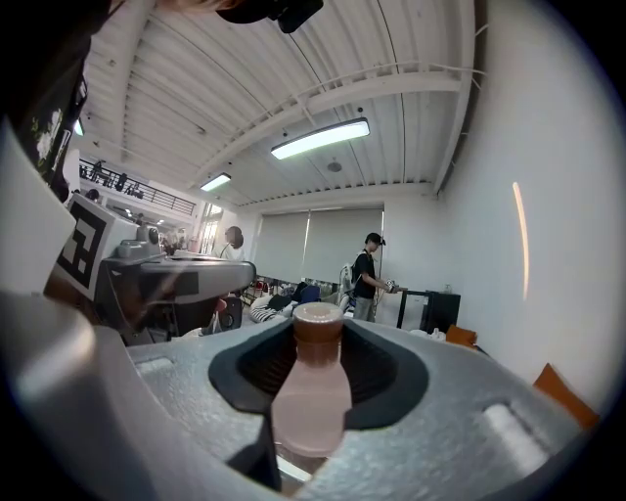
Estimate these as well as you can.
Q1. How far are point (335, 226) and point (187, 166) from each other? Report lengths in feet.
A1. 12.6 feet

Q2. How far are point (281, 212) and point (367, 307) from each other? Report lengths in feet.
A2. 11.2 feet

Q3. How far are point (263, 174) and point (253, 177) from each other? Report lengths in feet.
A3. 1.0 feet

